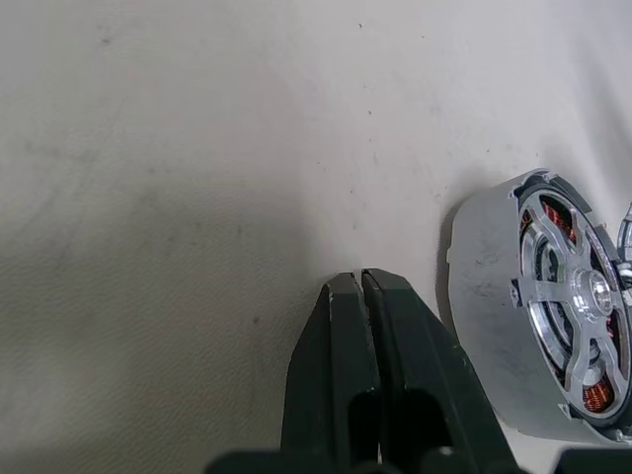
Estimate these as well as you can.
1. am i right that the spot at [548, 276] is further from camera than the spot at [59, 269]
Options: Yes | No
Yes
2. From where this photo was taken, how far away is the spoked rotor at [578, 314]?
Options: 2 in | 8 in | 3 in | 5 in
5 in
3. Does the camera see the spot at [127, 46] from a shorter distance than the spot at [550, 221]?
Options: No | Yes
Yes
4. closer to camera: the spot at [203, 65] or the spot at [586, 132]?
Options: the spot at [203, 65] | the spot at [586, 132]
the spot at [203, 65]
